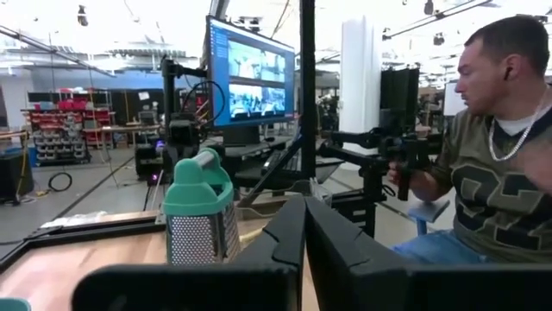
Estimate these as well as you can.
(1) distance from camera to the spot at [227, 38]?
A: 105.9 centimeters
B: 164.6 centimeters
Solution: A
(2) distance from camera to the spot at [229, 115]?
A: 191.0 centimeters
B: 108.5 centimeters
Solution: B
(3) distance from camera to the spot at [288, 248]?
A: 6.5 centimeters
B: 3.9 centimeters
Solution: A
